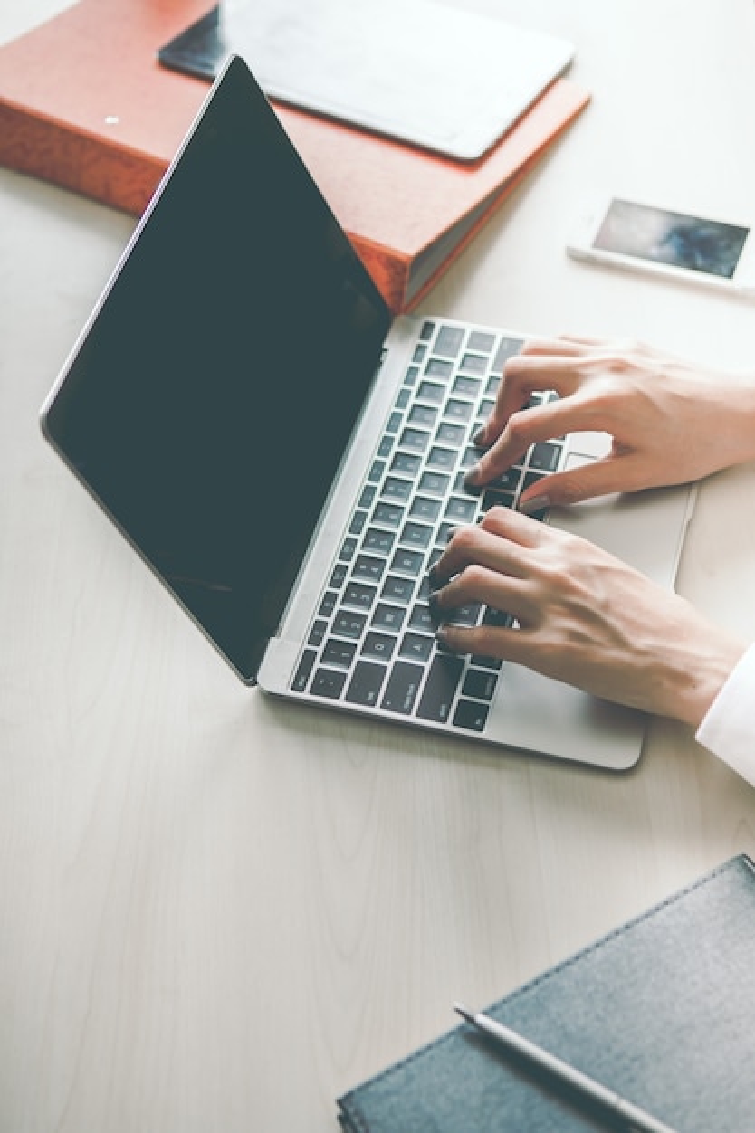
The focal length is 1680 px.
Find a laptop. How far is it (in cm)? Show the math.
Position in the image: (314, 447)
Endpoints: (145, 214), (612, 768)
Apparent size = √((612 - 145)² + (768 - 214)²) = 725 px
Physical size ≈ 35.2 cm
Depth = focal length · physical size / apparent size = 1680 · 35.2 / 725 = 81.6 cm
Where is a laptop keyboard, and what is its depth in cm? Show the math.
Position in the image: (411, 538)
Endpoints: (379, 708), (466, 328)
Apparent size = √((466 - 379)² + (708 - 328)²) = 390 px
Physical size ≈ 19.8 cm
Depth = focal length · physical size / apparent size = 1680 · 19.8 / 390 = 85.3 cm
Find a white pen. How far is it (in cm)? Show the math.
Position in the image: (565, 1074)
Endpoints: (455, 1005), (676, 1132)
Apparent size = √((676 - 455)² + (1132 - 1005)²) = 255 px
Physical size ≈ 10.4 cm
Depth = focal length · physical size / apparent size = 1680 · 10.4 / 255 = 68.5 cm
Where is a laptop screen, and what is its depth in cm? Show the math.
Position in the image: (225, 373)
Endpoints: (230, 661), (247, 69)
Apparent size = √((247 - 230)² + (661 - 69)²) = 592 px
Physical size ≈ 28.3 cm
Depth = focal length · physical size / apparent size = 1680 · 28.3 / 592 = 80.3 cm
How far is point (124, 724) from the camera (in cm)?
81.3
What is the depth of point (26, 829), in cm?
78.2
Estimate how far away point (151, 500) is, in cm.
74.9
